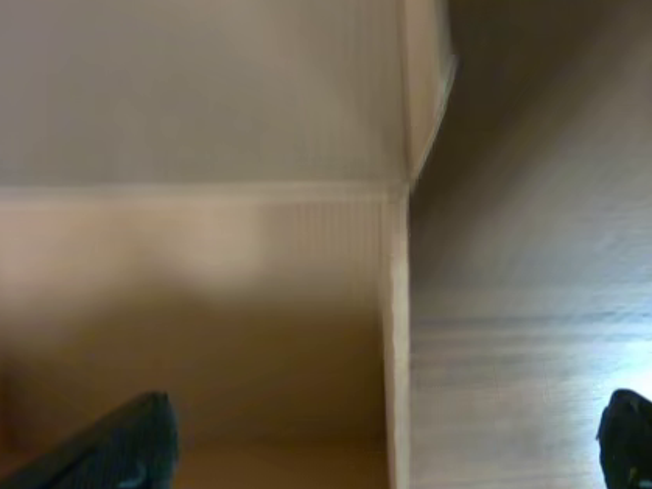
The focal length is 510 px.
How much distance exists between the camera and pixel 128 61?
0.528ft

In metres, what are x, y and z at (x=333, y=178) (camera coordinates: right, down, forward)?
(0.003, -0.019, 0.145)

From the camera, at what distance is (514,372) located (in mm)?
246

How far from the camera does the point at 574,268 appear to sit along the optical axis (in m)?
0.23

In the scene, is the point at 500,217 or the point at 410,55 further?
the point at 500,217

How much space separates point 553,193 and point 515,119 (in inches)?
1.57

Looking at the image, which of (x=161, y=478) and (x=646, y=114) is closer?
(x=161, y=478)

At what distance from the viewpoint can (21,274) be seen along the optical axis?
26.6 cm

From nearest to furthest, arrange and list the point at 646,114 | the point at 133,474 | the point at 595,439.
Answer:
the point at 133,474, the point at 646,114, the point at 595,439

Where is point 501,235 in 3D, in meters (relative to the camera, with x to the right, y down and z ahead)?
(0.085, -0.004, 0.235)

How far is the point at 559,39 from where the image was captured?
0.706 ft

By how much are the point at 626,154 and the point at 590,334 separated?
9.0 cm

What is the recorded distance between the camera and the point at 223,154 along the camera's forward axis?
0.497 ft

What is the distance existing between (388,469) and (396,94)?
0.18 metres

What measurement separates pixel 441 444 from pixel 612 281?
121 mm

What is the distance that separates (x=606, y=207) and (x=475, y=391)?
11.2 centimetres

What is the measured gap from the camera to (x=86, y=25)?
16.5 cm

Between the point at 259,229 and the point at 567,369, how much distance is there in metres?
0.17

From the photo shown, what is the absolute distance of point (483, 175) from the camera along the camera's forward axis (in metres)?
0.23

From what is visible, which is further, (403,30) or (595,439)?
(595,439)

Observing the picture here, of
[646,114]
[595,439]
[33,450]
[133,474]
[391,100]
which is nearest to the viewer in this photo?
[133,474]

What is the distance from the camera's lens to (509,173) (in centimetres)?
22.9

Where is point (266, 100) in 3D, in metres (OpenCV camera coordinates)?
(-0.017, -0.043, 0.153)
